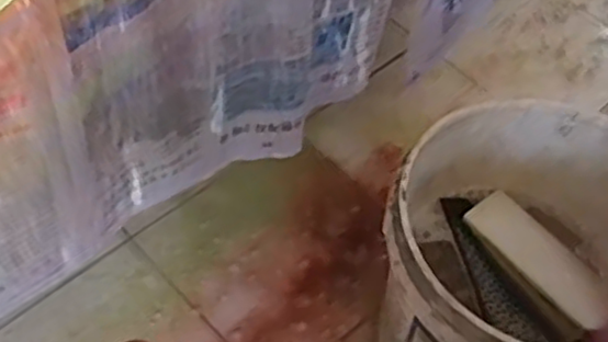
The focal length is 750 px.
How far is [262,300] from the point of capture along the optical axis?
3.257ft

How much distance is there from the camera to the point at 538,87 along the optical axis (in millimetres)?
1284

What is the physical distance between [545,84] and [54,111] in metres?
0.986

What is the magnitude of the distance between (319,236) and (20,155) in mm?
613

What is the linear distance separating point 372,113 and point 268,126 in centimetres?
55.0

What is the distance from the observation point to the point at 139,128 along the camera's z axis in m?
0.596

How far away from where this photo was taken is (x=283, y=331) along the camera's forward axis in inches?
39.67

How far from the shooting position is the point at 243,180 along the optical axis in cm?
114.2

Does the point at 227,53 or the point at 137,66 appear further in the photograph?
the point at 227,53

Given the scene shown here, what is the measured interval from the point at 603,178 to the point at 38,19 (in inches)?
25.30

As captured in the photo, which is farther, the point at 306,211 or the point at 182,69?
the point at 306,211

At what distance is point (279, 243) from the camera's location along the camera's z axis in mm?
1069

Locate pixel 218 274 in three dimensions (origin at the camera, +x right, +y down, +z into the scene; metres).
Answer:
(-0.115, 0.140, 1.020)

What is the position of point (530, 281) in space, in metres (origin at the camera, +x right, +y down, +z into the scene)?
(0.254, 0.124, 0.836)

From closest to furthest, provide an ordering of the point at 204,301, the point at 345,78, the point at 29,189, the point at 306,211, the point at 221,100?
the point at 29,189
the point at 221,100
the point at 345,78
the point at 204,301
the point at 306,211

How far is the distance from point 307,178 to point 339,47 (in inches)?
17.13

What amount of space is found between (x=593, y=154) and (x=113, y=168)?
52.6 cm

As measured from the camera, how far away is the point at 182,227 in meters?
1.090

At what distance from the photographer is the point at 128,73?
1.784 feet

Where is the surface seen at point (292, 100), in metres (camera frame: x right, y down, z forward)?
(-0.010, -0.064, 0.684)

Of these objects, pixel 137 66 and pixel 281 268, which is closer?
pixel 137 66

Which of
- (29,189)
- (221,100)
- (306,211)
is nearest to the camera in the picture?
(29,189)

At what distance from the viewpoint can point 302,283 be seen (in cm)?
102.7
